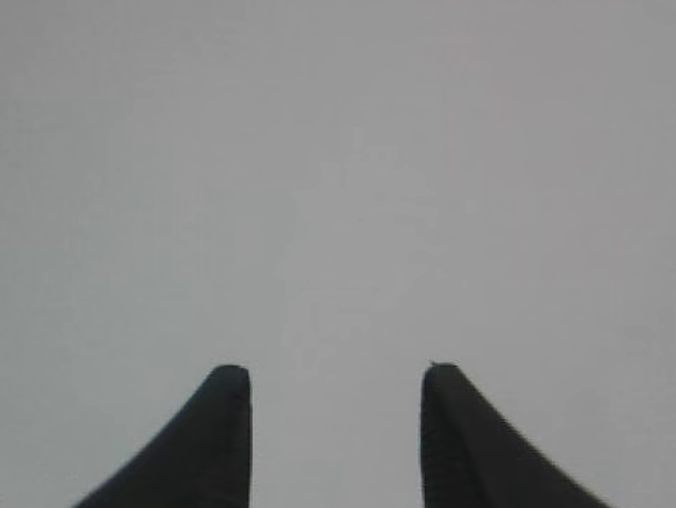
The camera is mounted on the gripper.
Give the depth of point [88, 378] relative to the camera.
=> approx. 23.1 in
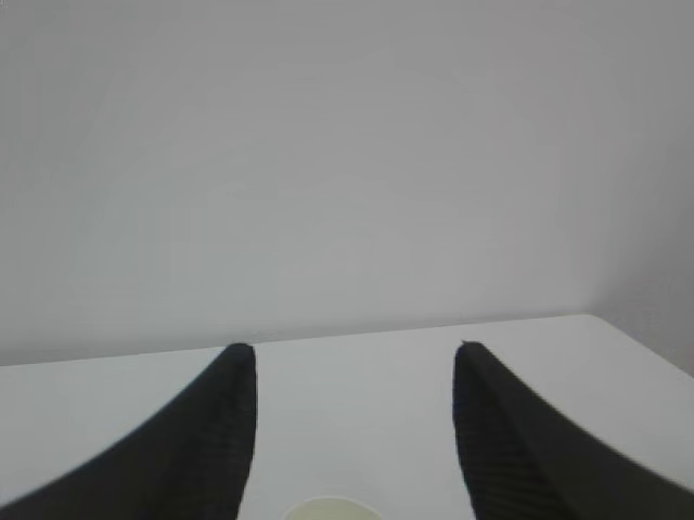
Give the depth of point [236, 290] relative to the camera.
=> approx. 21.6 in
